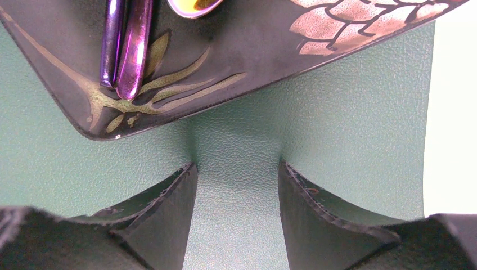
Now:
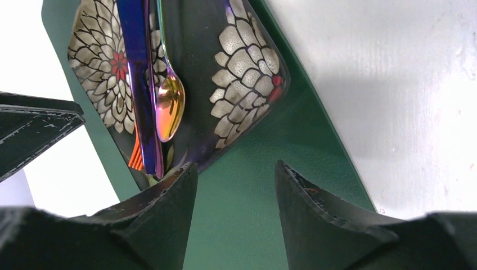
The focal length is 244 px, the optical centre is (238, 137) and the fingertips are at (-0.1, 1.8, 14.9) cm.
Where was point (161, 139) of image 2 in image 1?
[177, 10]
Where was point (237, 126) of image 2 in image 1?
[358, 28]
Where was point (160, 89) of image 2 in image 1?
out of view
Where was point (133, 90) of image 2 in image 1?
out of view
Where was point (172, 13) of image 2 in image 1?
out of view
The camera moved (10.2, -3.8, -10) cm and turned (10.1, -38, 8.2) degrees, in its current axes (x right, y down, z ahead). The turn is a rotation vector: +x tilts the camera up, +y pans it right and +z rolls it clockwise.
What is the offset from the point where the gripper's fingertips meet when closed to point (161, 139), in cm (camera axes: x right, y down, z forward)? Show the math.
In image 1: (177, 10)
Lens distortion: small
Without the rotation = (177, 10) rotated by (-10.1, 38, -8.2) degrees = (330, 56)
Disparity in x = 330 - 161 = 169 px
Pixels from centre = 330 - 238 = 92 px
Depth = (focal length * move right - pixels from centre * move ahead) / disparity = (244 * 10.2 - 92 * (-10)) / 169 = (2488.8 - (-920)) / 169 = 3408.8 / 169 = 20.2 cm
Right of the camera = (x - centre x) * depth / focal length = (161 - 238) * 20.2 / 244 = -6.4 cm
Down from the camera = (y - centre y) * depth / focal length = (139 - 137) * 20.2 / 244 = 0.2 cm
Offset = (right, down, depth) - fingertips = (-6.4, 0.2, 20.2) - (-0.1, 1.8, 14.9) = (-6.3, -1.6, 5.3) cm
Between the fingers? no
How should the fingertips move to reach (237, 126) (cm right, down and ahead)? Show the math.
In image 1: (358, 28)
Lens distortion: small
Without the rotation = (358, 28) rotated by (-10.1, 38, -8.2) degrees = (652, -38)
Disparity in x = 652 - 237 = 415 px
Pixels from centre = 652 - 238 = 414 px
Depth = (focal length * move right - pixels from centre * move ahead) / disparity = (244 * 10.2 - 414 * (-10)) / 415 = (2488.8 - (-4140)) / 415 = 6628.8 / 415 = 16.0 cm
Right of the camera = (x - centre x) * depth / focal length = (237 - 238) * 16.0 / 244 = -0.1 cm
Down from the camera = (y - centre y) * depth / focal length = (126 - 137) * 16.0 / 244 = -0.7 cm
Offset = (right, down, depth) - fingertips = (-0.1, -0.7, 16.0) - (-0.1, 1.8, 14.9) = (0.0, -2.5, 1.1) cm
Between the fingers? no
